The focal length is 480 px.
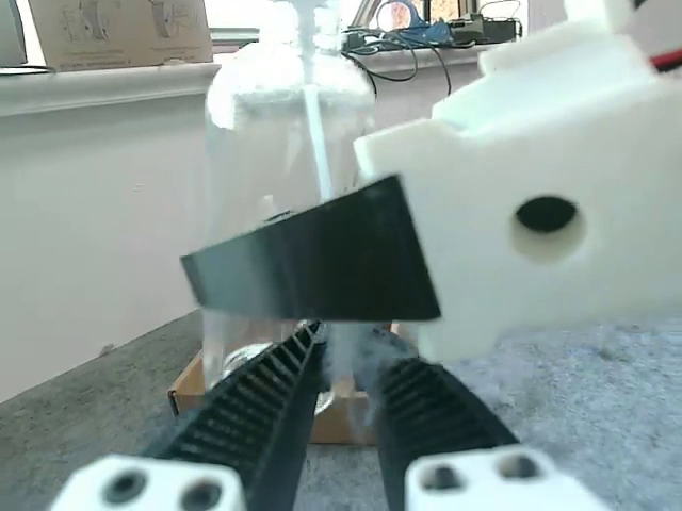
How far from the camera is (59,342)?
44.2cm

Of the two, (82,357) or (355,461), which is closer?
(355,461)

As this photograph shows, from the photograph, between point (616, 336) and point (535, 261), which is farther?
point (616, 336)

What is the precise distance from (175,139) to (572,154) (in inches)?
18.92

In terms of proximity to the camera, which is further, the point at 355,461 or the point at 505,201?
the point at 355,461

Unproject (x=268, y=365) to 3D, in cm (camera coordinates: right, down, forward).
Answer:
(-1.7, 2.6, 11.1)

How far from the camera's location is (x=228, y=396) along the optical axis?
0.098 metres

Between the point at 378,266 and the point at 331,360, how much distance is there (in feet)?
0.138

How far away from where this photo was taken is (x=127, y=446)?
1.125ft

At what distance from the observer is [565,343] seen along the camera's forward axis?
0.407 metres

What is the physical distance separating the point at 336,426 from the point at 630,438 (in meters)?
0.182

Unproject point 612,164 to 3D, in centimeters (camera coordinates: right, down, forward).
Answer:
(3.4, -1.1, 6.1)

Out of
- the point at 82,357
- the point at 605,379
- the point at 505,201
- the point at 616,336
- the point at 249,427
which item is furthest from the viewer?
the point at 82,357

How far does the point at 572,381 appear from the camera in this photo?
0.357 m

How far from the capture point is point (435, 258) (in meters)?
0.079

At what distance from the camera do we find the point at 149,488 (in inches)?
2.82

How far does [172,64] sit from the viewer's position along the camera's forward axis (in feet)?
1.563

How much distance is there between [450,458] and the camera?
0.079m

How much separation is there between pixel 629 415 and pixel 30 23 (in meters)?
0.537

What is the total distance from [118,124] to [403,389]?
437 mm

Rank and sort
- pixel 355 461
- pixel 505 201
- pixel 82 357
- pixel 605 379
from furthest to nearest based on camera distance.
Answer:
pixel 82 357
pixel 605 379
pixel 355 461
pixel 505 201

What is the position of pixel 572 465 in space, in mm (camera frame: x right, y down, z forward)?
(136, 125, 283)

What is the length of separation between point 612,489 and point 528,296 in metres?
0.257
